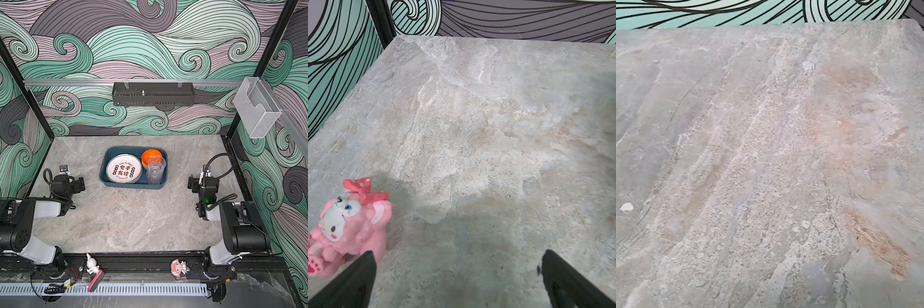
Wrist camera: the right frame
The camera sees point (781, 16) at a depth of 43.4 centimetres.
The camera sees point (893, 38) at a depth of 39.4 centimetres.
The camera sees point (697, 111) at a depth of 30.4 centimetres.
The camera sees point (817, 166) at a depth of 25.2 centimetres.
